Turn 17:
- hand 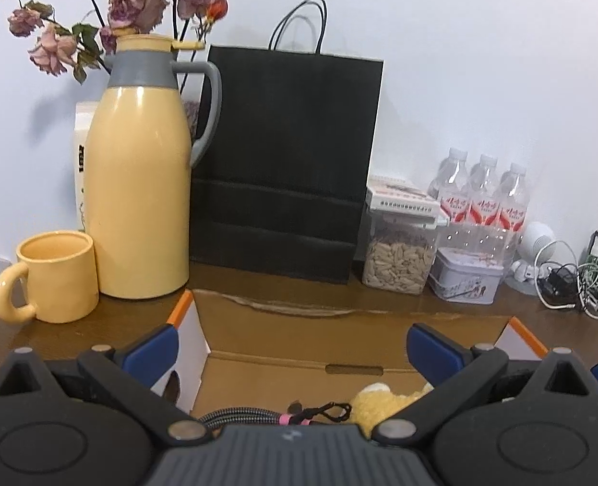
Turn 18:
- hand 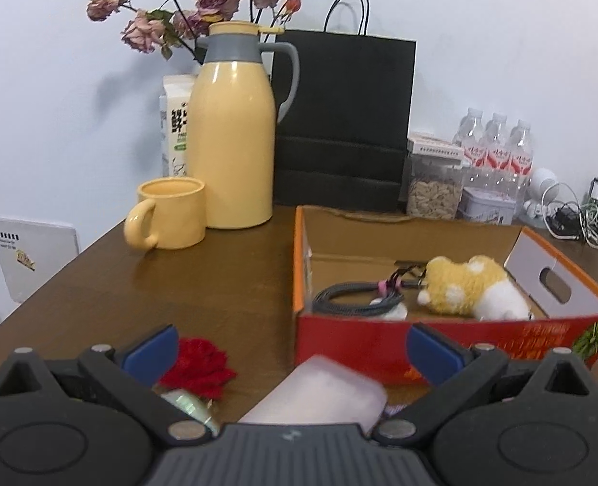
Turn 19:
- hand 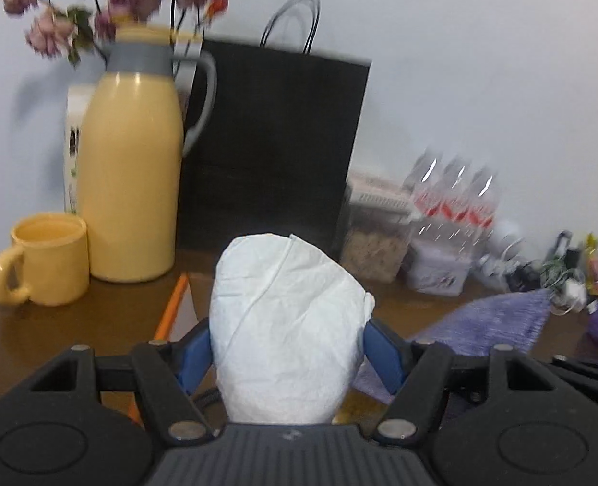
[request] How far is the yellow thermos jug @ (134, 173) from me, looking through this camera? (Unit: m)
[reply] About 0.371 m
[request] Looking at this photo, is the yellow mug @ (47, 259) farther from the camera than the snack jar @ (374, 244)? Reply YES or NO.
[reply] NO
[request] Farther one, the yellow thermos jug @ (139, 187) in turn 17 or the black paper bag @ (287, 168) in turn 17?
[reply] The black paper bag
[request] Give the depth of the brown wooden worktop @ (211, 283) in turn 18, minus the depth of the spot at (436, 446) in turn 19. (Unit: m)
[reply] 0.342 m
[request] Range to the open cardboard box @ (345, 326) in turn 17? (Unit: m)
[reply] About 0.320 m
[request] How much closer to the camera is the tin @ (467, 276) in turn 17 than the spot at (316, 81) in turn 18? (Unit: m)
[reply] 0.087 m
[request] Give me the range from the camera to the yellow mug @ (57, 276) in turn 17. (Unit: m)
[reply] About 0.308 m
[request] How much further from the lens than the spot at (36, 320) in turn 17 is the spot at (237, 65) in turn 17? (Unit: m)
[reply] About 0.142 m
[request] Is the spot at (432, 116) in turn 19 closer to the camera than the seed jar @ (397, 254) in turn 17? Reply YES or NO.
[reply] NO
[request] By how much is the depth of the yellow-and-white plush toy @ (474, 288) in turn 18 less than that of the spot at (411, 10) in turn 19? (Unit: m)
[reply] 0.190 m
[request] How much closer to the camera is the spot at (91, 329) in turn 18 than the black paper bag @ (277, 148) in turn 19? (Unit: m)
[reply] 0.211 m
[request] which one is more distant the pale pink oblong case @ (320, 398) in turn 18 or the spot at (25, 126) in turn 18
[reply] The spot at (25, 126) in turn 18
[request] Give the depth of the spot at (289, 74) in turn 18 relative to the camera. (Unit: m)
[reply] About 0.587 m
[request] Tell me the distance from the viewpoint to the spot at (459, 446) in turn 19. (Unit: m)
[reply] About 0.052 m
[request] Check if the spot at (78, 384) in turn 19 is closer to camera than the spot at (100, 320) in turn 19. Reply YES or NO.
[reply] YES
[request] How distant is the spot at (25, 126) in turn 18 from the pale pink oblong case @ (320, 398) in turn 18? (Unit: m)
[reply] About 1.051 m
